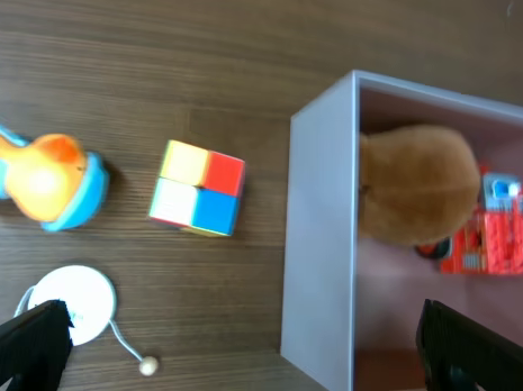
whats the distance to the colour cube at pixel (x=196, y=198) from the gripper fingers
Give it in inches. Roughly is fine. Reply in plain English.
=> The Euclidean distance from the gripper fingertips to the colour cube at pixel (x=196, y=198) is 5 in.
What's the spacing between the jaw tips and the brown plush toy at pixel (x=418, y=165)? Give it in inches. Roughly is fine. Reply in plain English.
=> The Euclidean distance from the gripper fingertips to the brown plush toy at pixel (x=418, y=165) is 8 in.
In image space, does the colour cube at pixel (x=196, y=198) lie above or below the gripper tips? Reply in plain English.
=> The colour cube at pixel (x=196, y=198) appears above the gripper tips in the photo.
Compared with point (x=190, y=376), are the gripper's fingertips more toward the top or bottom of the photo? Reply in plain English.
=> The gripper's fingertips are closer to the top edge than point (x=190, y=376).
